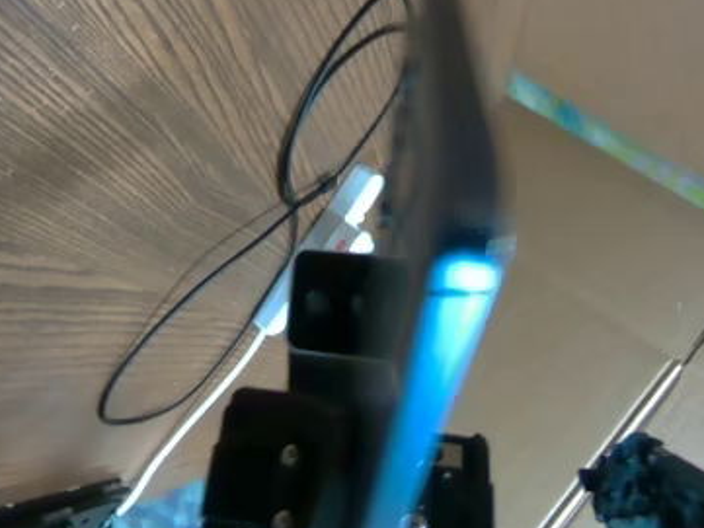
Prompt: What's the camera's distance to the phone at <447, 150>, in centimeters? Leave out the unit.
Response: 8

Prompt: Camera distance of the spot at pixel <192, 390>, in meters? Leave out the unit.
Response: 0.68

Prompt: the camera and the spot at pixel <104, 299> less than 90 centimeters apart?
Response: Yes

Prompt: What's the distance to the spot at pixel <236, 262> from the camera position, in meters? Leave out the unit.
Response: 0.55

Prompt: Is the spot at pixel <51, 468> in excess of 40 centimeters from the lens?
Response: Yes

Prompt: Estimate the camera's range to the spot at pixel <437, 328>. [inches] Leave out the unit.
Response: 3

